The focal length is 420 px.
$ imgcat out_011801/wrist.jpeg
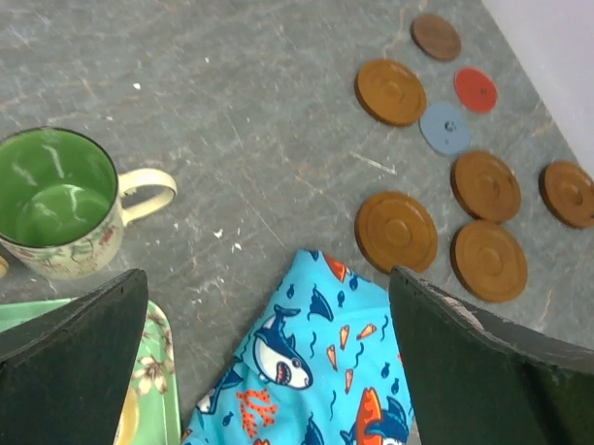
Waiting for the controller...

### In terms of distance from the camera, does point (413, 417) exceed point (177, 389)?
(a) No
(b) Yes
b

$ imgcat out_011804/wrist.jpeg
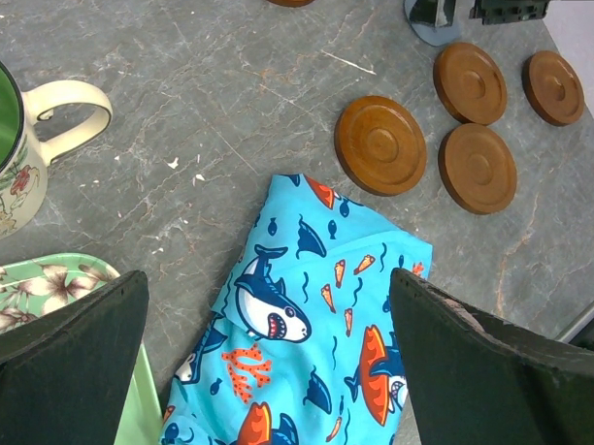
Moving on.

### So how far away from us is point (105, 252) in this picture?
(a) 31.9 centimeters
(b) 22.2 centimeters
a

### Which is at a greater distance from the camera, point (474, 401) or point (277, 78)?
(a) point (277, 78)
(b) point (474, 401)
a

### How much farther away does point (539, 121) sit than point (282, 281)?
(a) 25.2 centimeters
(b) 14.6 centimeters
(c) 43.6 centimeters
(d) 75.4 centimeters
a

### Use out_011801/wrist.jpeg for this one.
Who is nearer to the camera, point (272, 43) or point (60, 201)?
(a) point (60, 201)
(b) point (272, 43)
a

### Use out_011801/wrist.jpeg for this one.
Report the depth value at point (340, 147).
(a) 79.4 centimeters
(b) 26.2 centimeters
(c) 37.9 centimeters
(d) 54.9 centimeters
d

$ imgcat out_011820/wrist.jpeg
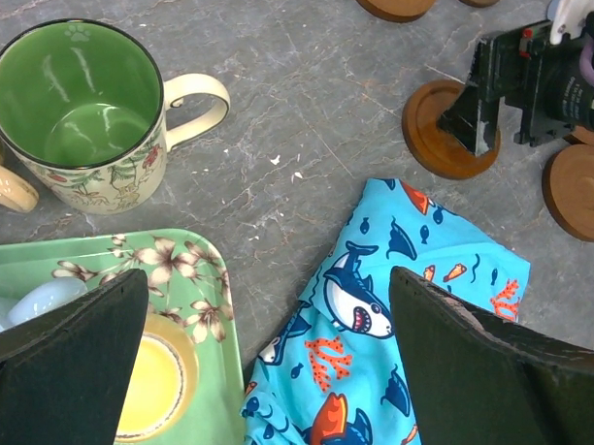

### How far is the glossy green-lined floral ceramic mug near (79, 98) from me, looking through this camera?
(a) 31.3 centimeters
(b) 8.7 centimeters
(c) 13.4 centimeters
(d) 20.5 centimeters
a

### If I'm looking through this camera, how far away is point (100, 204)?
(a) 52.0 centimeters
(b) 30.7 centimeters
b

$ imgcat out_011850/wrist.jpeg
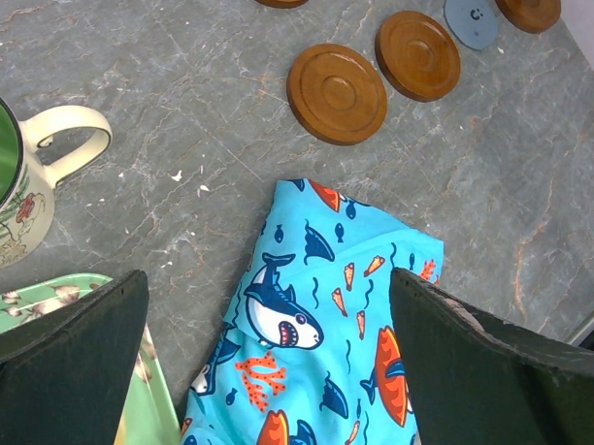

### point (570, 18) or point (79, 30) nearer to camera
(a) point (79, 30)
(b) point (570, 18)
a

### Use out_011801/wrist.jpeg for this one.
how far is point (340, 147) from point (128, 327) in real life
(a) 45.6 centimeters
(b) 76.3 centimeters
a

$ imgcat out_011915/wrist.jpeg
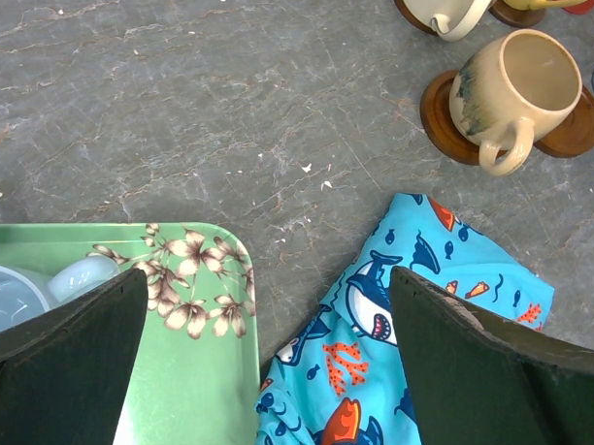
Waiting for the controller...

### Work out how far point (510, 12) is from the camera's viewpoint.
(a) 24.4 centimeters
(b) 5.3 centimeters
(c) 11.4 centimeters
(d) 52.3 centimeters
d

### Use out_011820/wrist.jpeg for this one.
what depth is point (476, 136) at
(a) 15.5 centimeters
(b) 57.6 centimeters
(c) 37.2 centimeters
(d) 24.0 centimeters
c

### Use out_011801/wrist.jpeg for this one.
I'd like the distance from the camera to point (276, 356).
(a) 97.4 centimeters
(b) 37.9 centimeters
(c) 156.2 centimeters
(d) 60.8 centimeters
b

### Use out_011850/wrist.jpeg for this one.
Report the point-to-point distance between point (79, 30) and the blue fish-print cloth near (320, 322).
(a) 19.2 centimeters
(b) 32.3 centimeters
b

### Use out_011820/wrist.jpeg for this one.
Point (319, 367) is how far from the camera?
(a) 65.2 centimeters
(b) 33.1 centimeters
b

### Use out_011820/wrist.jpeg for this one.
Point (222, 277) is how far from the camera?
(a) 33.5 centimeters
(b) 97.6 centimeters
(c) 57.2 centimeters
a

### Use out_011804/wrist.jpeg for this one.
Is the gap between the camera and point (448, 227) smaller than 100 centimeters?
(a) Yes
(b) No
a

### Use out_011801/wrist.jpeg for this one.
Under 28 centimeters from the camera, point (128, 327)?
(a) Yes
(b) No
a

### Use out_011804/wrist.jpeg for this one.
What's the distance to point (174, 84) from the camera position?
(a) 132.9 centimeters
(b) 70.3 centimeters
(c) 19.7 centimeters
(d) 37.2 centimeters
d

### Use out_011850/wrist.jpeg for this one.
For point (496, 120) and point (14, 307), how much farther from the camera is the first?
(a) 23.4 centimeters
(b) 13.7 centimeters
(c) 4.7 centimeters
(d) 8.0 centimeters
a

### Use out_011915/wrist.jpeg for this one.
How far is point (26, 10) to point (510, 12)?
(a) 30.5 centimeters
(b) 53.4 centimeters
b

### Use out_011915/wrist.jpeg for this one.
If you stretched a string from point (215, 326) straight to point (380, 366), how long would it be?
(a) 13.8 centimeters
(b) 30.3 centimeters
a

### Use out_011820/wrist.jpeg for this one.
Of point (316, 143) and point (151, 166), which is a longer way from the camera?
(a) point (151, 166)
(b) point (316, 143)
b

